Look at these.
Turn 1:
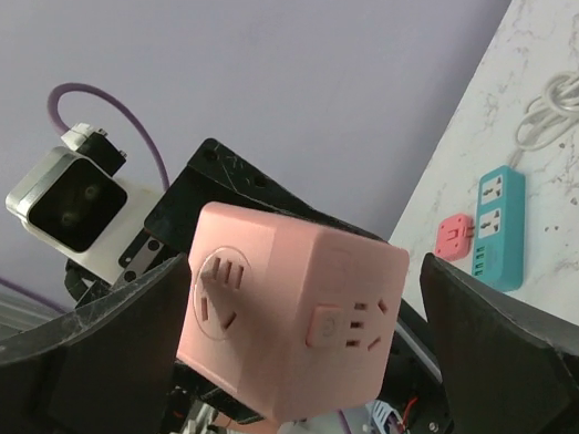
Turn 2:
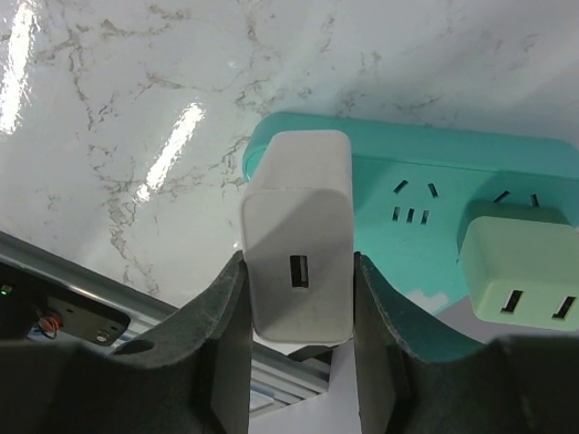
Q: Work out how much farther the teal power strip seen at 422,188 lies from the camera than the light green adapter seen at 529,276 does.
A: 34 millimeters
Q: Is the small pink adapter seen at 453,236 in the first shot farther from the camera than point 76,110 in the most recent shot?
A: yes
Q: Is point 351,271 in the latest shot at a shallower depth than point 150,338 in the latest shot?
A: no
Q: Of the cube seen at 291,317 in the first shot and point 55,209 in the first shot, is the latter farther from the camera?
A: yes
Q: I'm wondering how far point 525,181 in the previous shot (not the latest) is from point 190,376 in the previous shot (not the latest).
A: 485 millimeters
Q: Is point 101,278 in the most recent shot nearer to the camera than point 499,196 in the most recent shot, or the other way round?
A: point 499,196 in the most recent shot
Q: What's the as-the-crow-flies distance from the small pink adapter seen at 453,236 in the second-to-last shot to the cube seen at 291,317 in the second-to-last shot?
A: 525 millimeters
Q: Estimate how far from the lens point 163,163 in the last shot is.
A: 240 millimeters
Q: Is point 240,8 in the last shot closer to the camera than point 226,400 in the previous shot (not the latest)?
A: yes
